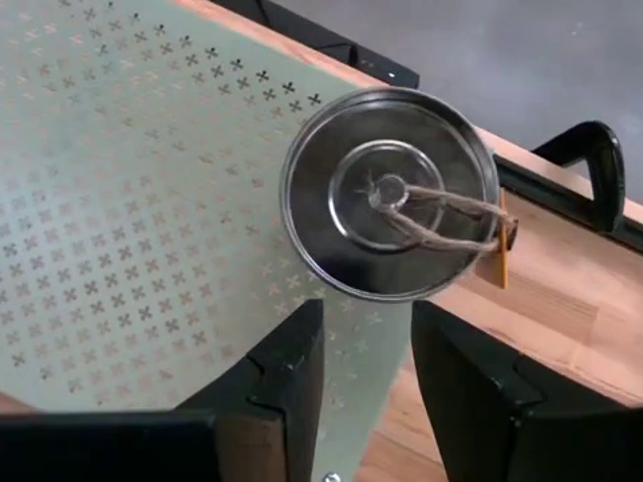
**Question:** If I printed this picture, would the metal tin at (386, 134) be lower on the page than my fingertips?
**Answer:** No.

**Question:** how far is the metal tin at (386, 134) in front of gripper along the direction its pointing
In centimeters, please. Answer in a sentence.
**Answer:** In the gripper's forward direction, the gap from the tips to the metal tin at (386, 134) measures 6.2 cm.

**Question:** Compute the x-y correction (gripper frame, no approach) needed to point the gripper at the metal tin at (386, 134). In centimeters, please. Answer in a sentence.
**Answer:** The sideways and vertical offset from the gripper's axis to the metal tin at (386, 134) is 0.8 cm to the right and 3.7 cm up.

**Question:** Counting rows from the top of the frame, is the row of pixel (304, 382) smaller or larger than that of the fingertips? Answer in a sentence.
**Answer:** The row number is larger for pixel (304, 382).

